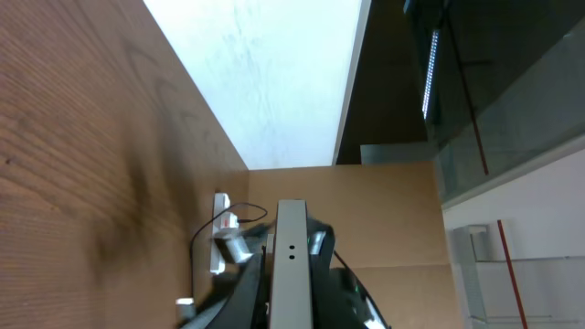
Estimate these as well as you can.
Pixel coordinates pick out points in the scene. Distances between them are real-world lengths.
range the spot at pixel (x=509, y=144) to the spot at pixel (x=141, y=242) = 2.88 m
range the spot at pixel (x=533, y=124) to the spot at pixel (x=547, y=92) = 0.25 m
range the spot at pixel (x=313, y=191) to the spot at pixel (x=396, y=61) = 1.61 m
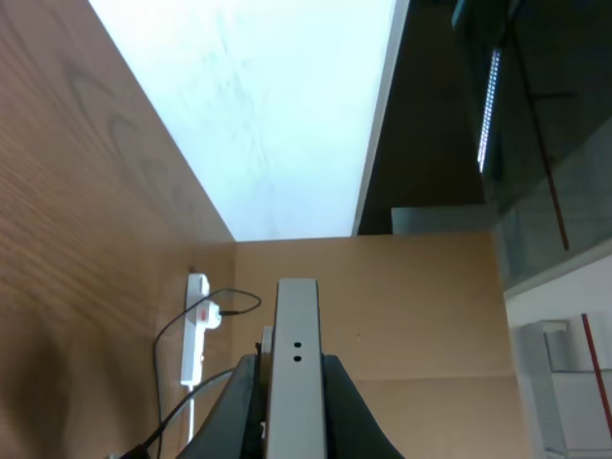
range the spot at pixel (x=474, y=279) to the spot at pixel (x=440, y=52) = 1.93 m
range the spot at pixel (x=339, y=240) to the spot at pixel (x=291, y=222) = 0.18 m
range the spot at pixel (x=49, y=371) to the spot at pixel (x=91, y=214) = 0.17 m
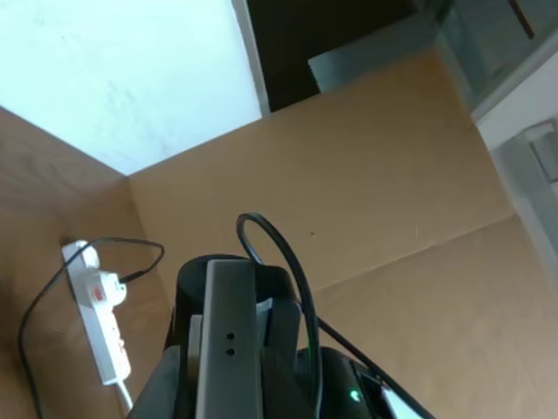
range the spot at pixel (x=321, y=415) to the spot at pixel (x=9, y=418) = 0.33 m
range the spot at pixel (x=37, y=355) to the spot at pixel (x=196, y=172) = 0.64 m
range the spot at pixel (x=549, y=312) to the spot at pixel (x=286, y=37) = 0.75 m
